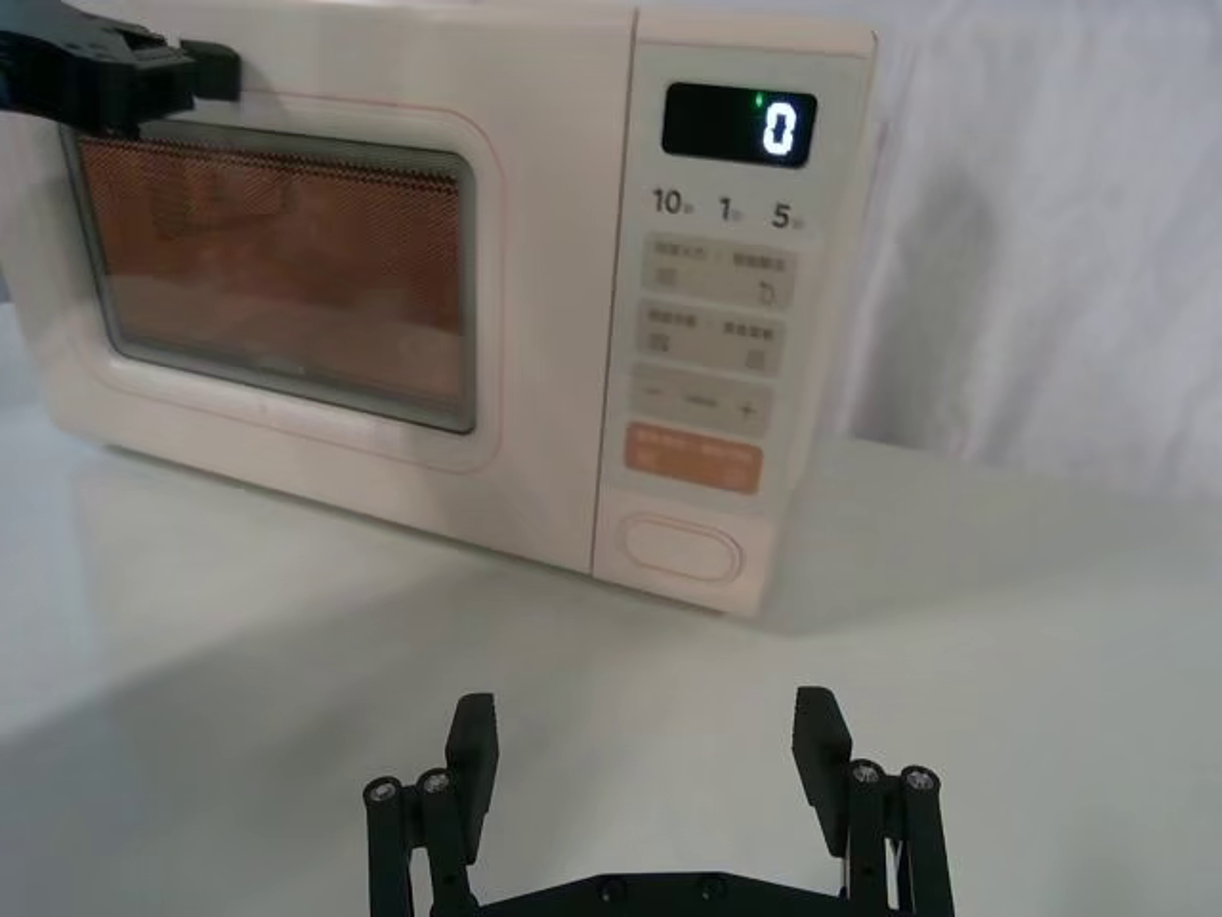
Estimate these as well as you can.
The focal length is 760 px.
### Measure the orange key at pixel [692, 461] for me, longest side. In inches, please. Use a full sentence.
The longest side of the orange key at pixel [692, 461] is approximately 2.3 inches.

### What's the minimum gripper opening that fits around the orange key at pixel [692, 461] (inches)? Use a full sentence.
In reality, the orange key at pixel [692, 461] is 0.8 inches wide.

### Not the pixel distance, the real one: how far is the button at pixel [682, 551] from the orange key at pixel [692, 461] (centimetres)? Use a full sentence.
Taking depth into account, the button at pixel [682, 551] and the orange key at pixel [692, 461] are 4.6 centimetres apart.

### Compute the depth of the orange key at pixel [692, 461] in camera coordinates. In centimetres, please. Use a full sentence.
The orange key at pixel [692, 461] lies at roughly 32.0 centimetres from the camera.

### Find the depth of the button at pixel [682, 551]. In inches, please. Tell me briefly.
The button at pixel [682, 551] sits 13.4 inches from the camera.

